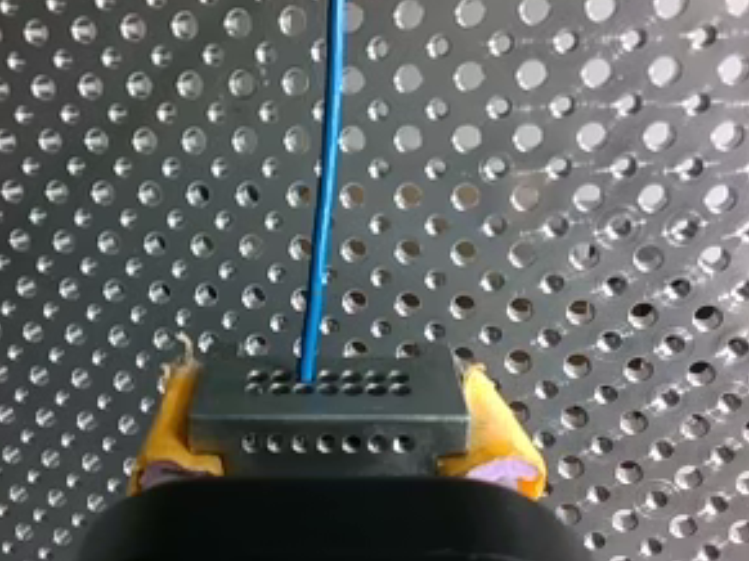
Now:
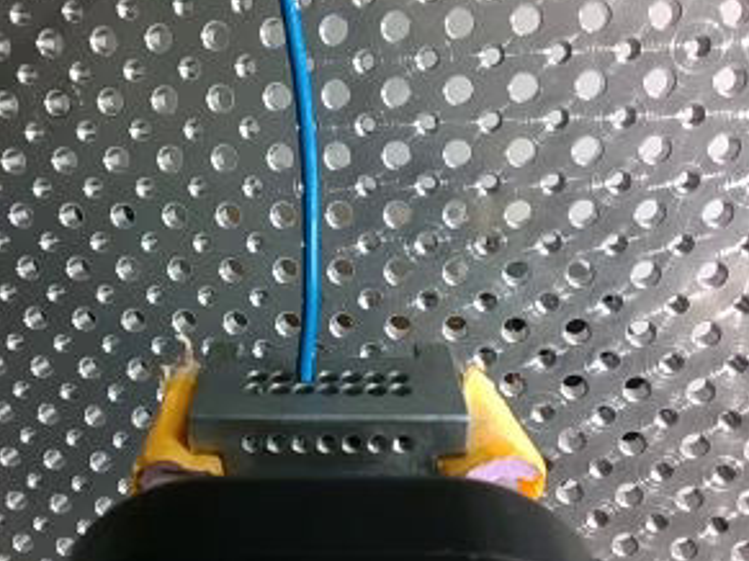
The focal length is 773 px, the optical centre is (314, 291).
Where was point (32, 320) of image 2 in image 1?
[157, 295]
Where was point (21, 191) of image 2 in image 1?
[153, 170]
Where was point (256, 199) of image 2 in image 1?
[385, 180]
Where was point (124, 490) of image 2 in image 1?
hidden
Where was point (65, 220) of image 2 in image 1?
[195, 198]
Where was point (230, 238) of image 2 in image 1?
[357, 218]
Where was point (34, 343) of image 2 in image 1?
[159, 318]
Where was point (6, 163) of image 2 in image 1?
[139, 143]
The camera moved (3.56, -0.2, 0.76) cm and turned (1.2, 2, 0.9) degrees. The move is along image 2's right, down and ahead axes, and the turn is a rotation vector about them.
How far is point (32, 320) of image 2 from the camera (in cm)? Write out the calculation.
In image 1: (157, 295)
Lens distortion: small
Corrected for the turn = (157, 295) rotated by (-1.2, -2, -0.9) degrees = (129, 314)
Shift in x = 129 - 32 = 97 px
Pixels from centre = 129 - 314 = -185 px
Depth = (focal length * move right - pixels from centre * move ahead) / shift = (773 * 3.56 - (-185) * 0.76) / 97 = (2751.88 - (-140.6)) / 97 = 2892.48 / 97 = 29.8 cm
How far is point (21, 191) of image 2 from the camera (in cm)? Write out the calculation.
In image 1: (153, 170)
Lens distortion: small
Corrected for the turn = (153, 170) rotated by (-1.2, -2, -0.9) degrees = (123, 188)
Shift in x = 123 - 21 = 102 px
Pixels from centre = 123 - 314 = -191 px
Depth = (focal length * move right - pixels from centre * move ahead) / shift = (773 * 3.56 - (-191) * 0.76) / 102 = (2751.88 - (-145.16)) / 102 = 2897.04 / 102 = 28.4 cm
